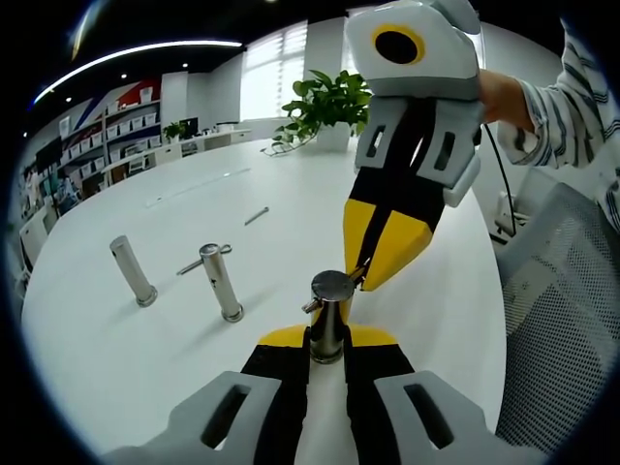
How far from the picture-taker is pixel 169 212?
11.16 inches

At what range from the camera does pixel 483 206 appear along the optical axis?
1812 mm

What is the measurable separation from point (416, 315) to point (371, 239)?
0.09m

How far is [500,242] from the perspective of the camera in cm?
165.2

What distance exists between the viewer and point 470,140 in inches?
3.09

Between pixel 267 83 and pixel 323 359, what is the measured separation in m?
3.99

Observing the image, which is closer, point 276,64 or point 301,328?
point 301,328

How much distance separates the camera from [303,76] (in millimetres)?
2310

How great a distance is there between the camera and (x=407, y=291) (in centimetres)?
17.3

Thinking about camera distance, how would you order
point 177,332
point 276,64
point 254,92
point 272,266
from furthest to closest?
1. point 254,92
2. point 276,64
3. point 272,266
4. point 177,332

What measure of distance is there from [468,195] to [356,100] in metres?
0.52

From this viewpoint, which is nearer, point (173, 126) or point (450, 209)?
point (450, 209)

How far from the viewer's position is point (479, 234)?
27.4 cm

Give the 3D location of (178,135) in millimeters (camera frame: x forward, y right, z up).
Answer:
(2296, -2245, 1575)

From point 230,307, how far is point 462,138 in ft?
0.59

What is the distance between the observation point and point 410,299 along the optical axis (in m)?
0.16

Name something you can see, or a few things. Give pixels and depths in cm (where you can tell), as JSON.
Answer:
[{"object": "window", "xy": [276, 73]}, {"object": "curved ceiling light strip", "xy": [146, 47]}, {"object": "held metal pin", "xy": [329, 284], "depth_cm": 9.0}]

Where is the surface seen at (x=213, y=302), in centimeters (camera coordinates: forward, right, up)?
(14.8, -9.2, -5.5)
